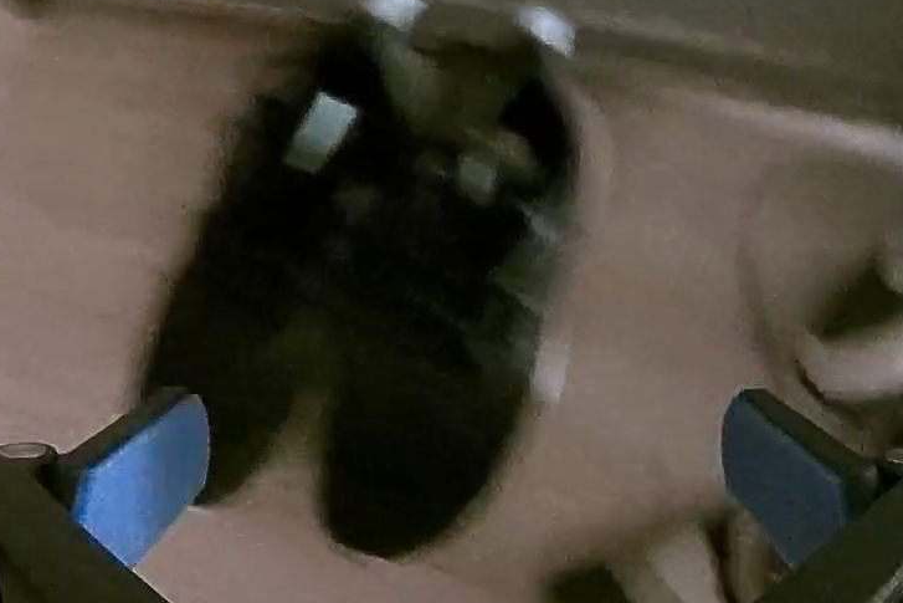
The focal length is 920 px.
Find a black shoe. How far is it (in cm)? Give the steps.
Position in the image: (456, 259)
Endpoints: (386, 557), (506, 51)
Apparent span = sqrt((506 - 386)**2 + (557 - 51)**2) = 520 px
Actual span ~ 23.4 cm
Distance from the camera = focal length * actual span / apparent span = 920 * 23.4 / 520 = 41.4 cm
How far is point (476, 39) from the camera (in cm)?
44.8
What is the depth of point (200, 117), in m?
0.48
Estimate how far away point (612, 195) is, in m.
0.47
